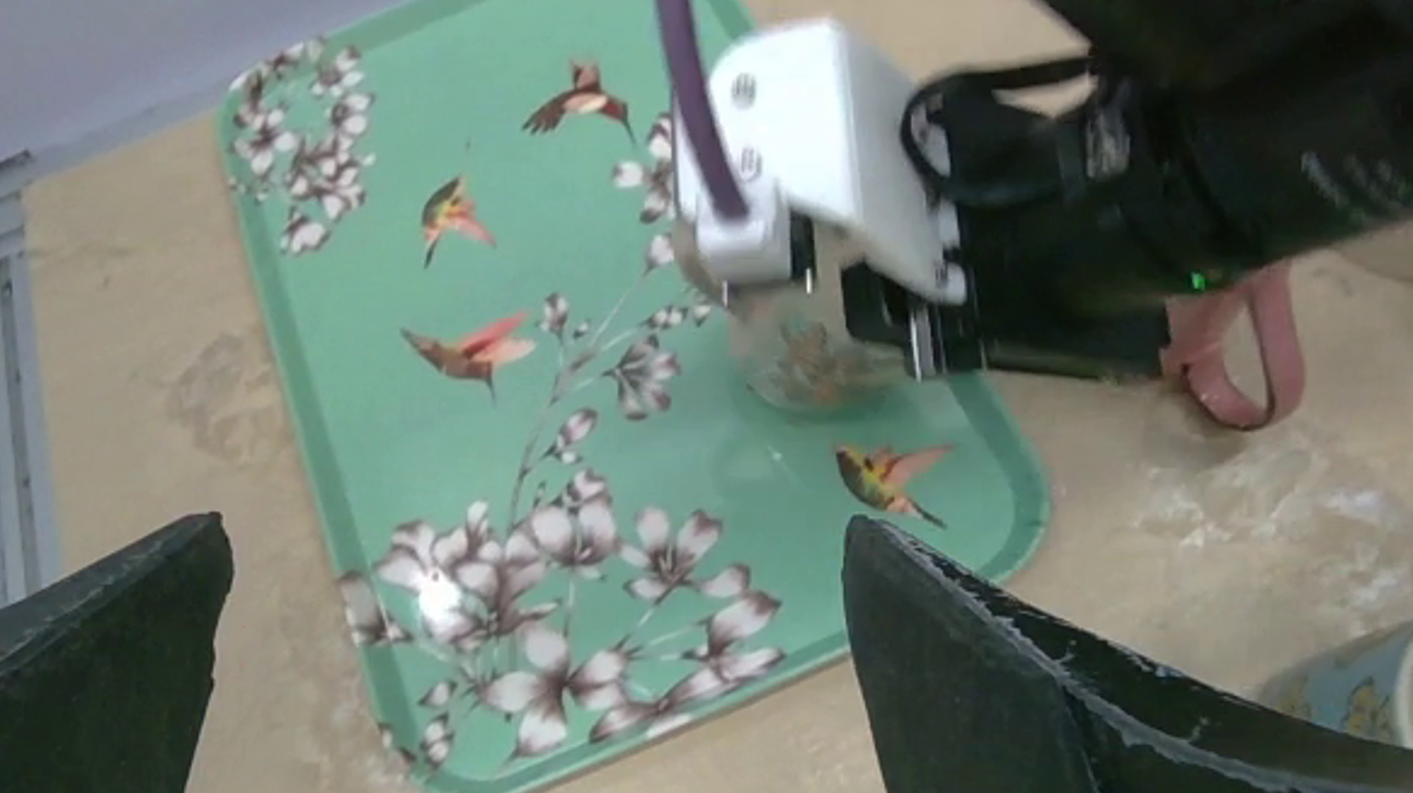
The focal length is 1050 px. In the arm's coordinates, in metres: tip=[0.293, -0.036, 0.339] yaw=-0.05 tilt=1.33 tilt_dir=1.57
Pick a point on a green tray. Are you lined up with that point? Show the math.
Green tray: at (585, 512)
Going straight down, the gripper lands at: (704, 784)
Offset right in the image ≈ -0.050 m
Offset up in the image ≈ 0.119 m
Image right, in the arm's axes = (cos(yaw), sin(yaw)) = (cos(-0.05), sin(-0.05)) = (0.999, -0.050)
Image up, in the arm's axes = (-sin(yaw), cos(yaw)) = (0.050, 0.999)
Move = offset right × image right + offset up × image up = -0.050 × (0.999, -0.050) + 0.119 × (0.050, 0.999) = (-0.044, 0.121) m
Target = tip + move = (0.293, -0.036) + (-0.044, 0.121) = (0.249, 0.085) m
Length of the move = √((-0.044)² + 0.121²) = 0.129 m
Lined up (within 0.02 m)? 0.129 ≥ 0.02, so no
